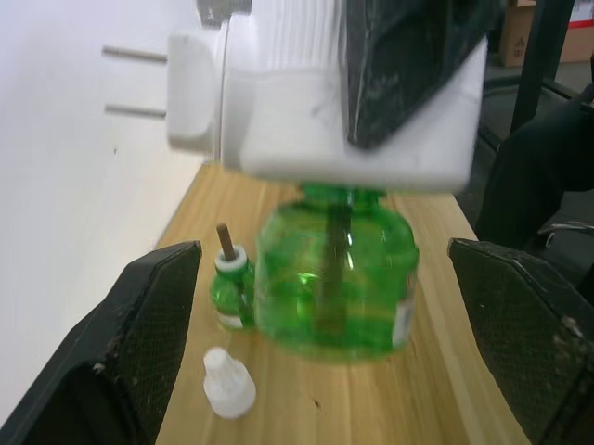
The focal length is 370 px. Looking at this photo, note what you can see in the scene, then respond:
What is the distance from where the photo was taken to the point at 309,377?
8.23 inches

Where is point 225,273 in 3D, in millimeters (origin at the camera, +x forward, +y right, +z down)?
(225, -44, 31)

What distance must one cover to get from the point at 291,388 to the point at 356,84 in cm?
18.8

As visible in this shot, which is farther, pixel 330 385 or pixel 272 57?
pixel 330 385

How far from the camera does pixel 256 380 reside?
0.705 feet

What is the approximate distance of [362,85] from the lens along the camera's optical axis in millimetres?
61

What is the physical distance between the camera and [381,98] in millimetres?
61

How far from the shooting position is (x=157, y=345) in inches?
2.67

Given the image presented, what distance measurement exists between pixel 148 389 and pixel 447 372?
0.17m

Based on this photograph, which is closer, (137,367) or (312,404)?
(137,367)

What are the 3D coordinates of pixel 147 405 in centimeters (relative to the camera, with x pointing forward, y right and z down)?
(6.4, -2.7, 3.2)

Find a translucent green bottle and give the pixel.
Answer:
(334,287)

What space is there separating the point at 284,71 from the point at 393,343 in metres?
0.07

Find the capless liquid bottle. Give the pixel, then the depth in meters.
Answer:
(227, 287), 0.230 meters

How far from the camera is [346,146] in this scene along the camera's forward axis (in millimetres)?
68

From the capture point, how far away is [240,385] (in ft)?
0.64

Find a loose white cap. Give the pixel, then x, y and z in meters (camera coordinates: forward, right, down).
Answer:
(227, 384), at (0.191, -0.036, 0.085)

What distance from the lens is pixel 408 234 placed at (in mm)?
90

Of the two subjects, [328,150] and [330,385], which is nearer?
[328,150]

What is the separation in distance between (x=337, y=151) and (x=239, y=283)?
0.570 feet
